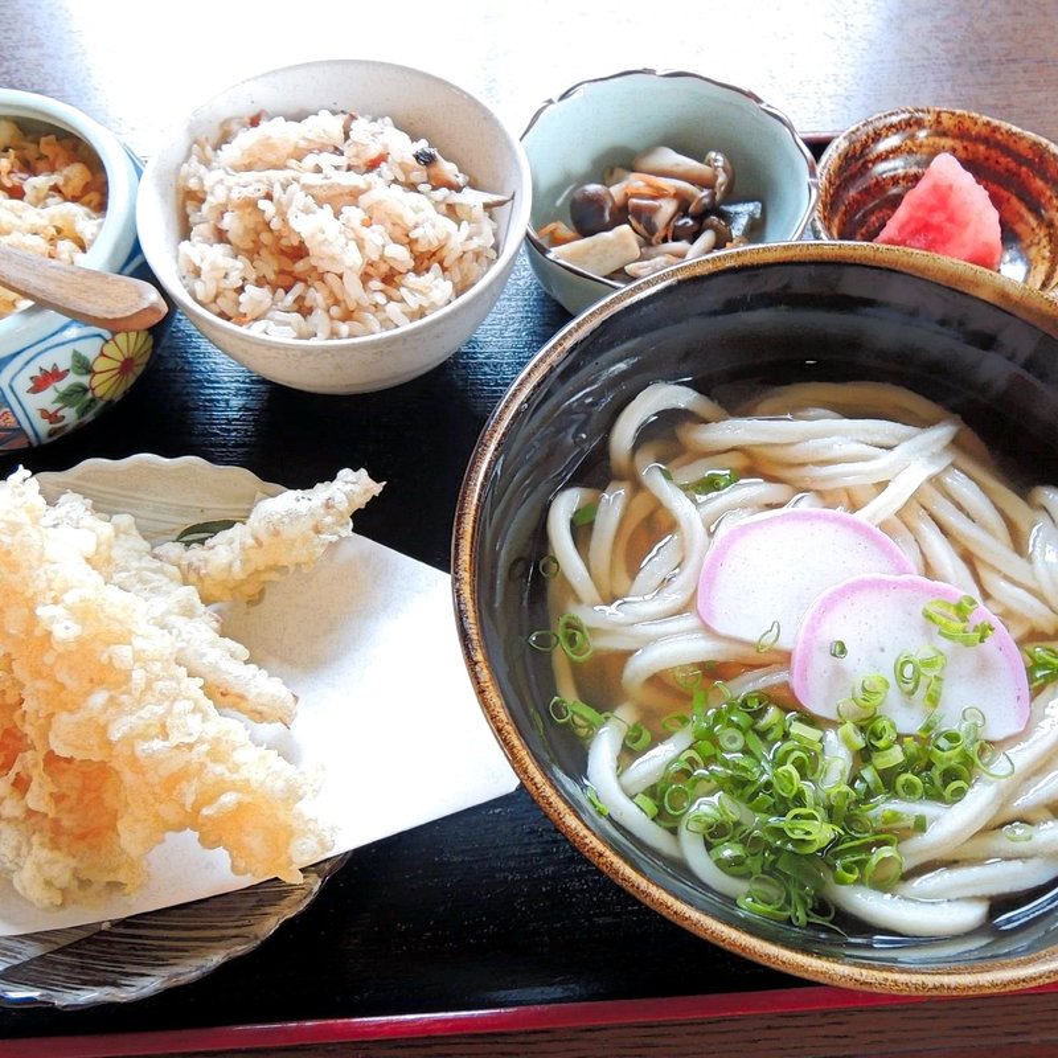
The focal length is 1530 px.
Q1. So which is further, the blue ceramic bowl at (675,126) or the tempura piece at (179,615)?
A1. The blue ceramic bowl sits farther back.

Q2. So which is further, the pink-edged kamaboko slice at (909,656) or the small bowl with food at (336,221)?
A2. The small bowl with food sits farther back.

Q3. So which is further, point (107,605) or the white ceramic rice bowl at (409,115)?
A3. The white ceramic rice bowl at (409,115) sits farther back.

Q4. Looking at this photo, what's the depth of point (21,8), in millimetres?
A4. 557 millimetres, roughly.

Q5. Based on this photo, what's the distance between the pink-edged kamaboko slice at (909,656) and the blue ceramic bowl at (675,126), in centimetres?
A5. About 21.2 centimetres apart.

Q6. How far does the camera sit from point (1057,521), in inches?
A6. I'd estimate 15.5 inches.

